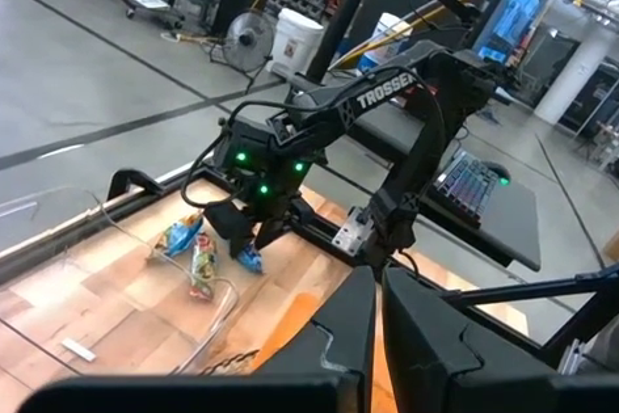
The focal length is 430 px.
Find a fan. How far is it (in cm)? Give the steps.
Position in the image: (249, 37)
Edges: (232, 67), (267, 17)
Span in the image = sqrt((267 - 232)**2 + (67 - 17)**2) = 61 px
Real span ~ 53.9 cm
Distance from the camera = focal length * real span / span in the image = 430 * 53.9 / 61 = 380.0 cm
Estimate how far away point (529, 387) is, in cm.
3.9
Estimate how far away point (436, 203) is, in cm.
102.1
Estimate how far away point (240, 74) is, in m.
3.927
